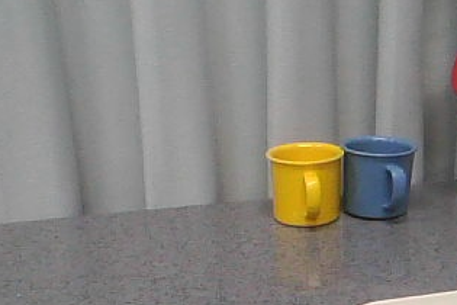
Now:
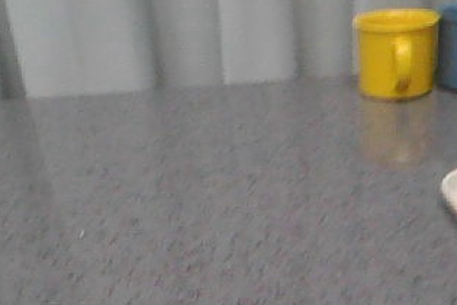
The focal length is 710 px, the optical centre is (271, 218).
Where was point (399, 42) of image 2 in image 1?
[309, 175]
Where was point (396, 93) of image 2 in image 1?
[307, 222]
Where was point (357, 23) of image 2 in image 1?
[271, 155]
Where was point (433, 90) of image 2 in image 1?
[340, 217]
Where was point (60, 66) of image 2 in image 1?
out of view
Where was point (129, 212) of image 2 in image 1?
out of view
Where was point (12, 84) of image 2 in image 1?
out of view
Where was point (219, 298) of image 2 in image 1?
out of view
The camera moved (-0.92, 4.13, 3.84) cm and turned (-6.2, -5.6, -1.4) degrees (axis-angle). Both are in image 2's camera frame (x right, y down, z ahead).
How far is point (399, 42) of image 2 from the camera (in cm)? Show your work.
In image 1: (309, 175)
Lens distortion: small
Corrected for the turn = (309, 175) rotated by (6.2, 5.6, 1.4) degrees = (382, 98)
Parallax in y = 98 - 42 = 56 px
Pixels from centre = 98 - 218 = -120 px
Depth = (focal length · move down - pixels from centre · move ahead) / parallax = (710 · 4.13 - (-120) · 3.84) / 56 = (2932.3 - (-460.8)) / 56 = 3393.1 / 56 = 60.6 cm
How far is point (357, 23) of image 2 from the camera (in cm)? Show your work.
In image 1: (271, 155)
Lens distortion: small
Corrected for the turn = (271, 155) rotated by (6.2, 5.6, 1.4) degrees = (344, 77)
Parallax in y = 77 - 23 = 54 px
Pixels from centre = 77 - 218 = -141 px
Depth = (focal length · move down - pixels from centre · move ahead) / parallax = (710 · 4.13 - (-141) · 3.84) / 54 = (2932.3 - (-541.44)) / 54 = 3473.74 / 54 = 64.3 cm
